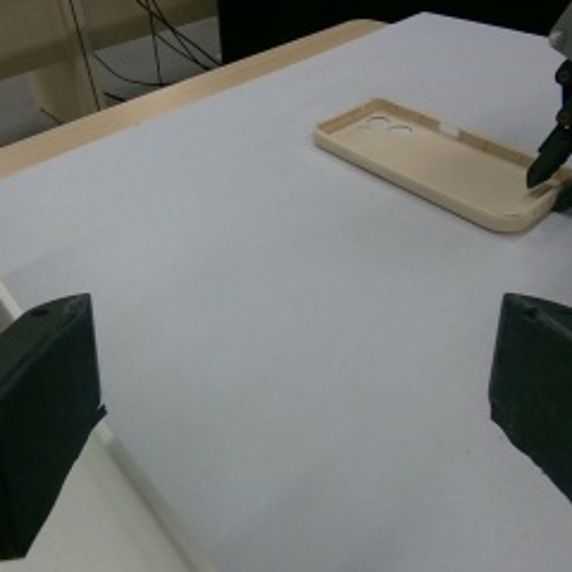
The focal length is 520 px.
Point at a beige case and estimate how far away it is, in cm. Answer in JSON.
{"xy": [442, 160], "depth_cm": 36.3}
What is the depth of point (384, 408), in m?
0.219
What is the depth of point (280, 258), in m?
0.295
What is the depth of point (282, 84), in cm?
48.0
